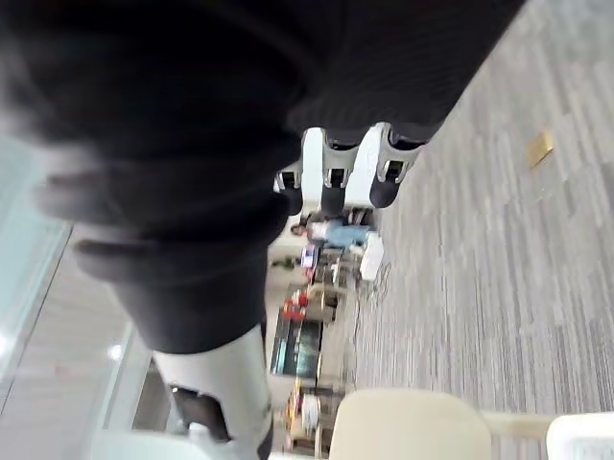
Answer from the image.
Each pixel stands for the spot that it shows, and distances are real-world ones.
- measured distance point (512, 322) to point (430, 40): 135 cm
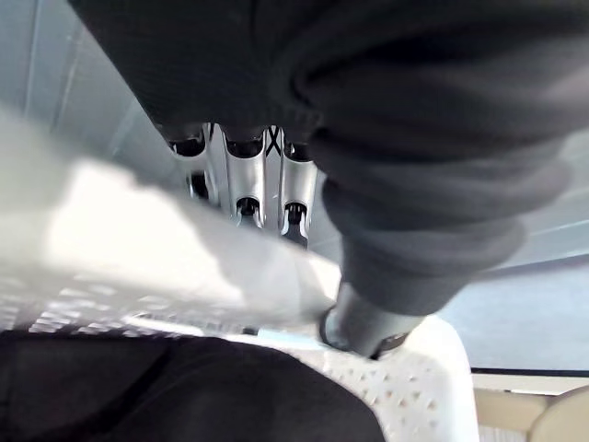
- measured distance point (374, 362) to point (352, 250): 11 cm
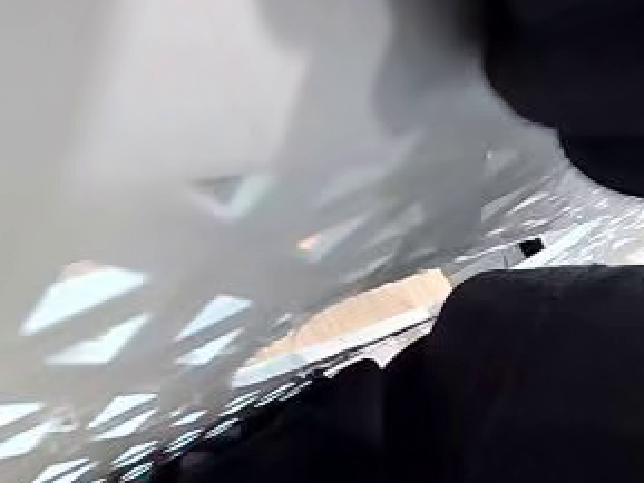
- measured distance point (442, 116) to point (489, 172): 3 cm
